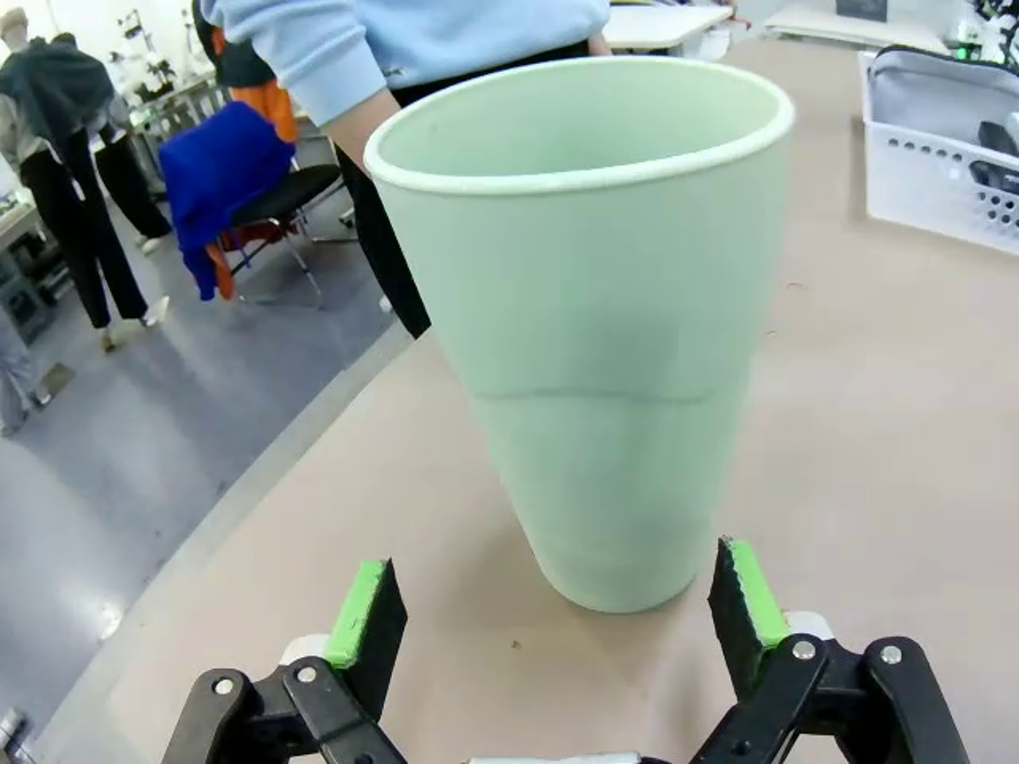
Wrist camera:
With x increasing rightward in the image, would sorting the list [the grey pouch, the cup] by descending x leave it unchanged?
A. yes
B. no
A
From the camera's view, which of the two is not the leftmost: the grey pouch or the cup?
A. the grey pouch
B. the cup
A
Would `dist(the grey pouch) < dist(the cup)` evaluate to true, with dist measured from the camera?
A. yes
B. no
B
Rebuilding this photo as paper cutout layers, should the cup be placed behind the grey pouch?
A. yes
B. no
B
